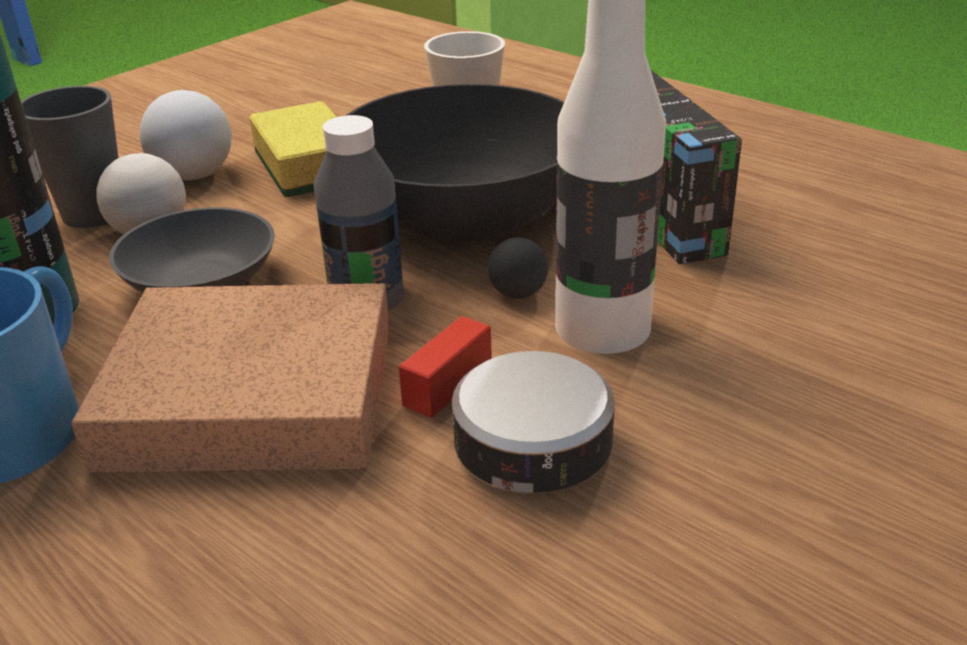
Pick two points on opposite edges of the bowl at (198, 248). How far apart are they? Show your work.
Real size ≈ 10.7 cm
Endpoints: (110, 254), (273, 243)
Apparent size = √((273 − 110)² + (254 − 243)²) = 163 px
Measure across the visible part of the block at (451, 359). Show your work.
Real size ≈ 6.8 cm
Endpoints: (402, 403), (490, 326)
Apparent size = √((490 − 402)² + (403 − 326)²) = 117 px
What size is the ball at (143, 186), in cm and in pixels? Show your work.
Real size ≈ 6.0 cm
Endpoints: (98, 205), (177, 173)
Apparent size = √((177 − 98)² + (205 − 173)²) = 85 px
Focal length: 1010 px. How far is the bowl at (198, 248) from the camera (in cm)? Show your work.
Distance from the camera = focal length × real size / apparent size = 1010 × 10.7 / 163 = 66.3 cm
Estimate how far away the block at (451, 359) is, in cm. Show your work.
Distance from the camera = focal length × real size / apparent size = 1010 × 6.8 / 117 = 58.7 cm
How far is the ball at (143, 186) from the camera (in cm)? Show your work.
Distance from the camera = focal length × real size / apparent size = 1010 × 6.0 / 85 = 71.3 cm
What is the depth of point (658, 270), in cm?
69.6
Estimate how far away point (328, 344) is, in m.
0.569
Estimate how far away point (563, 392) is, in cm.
52.7
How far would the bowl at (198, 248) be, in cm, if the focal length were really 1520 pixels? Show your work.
Distance from the camera = focal length × real size / apparent size = 1520 × 10.7 / 163 = 99.8 cm
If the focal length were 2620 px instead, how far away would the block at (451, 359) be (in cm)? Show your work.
Distance from the camera = focal length × real size / apparent size = 2620 × 6.8 / 117 = 152.3 cm
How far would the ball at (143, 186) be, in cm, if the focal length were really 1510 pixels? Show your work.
Distance from the camera = focal length × real size / apparent size = 1510 × 6.0 / 85 = 106.6 cm
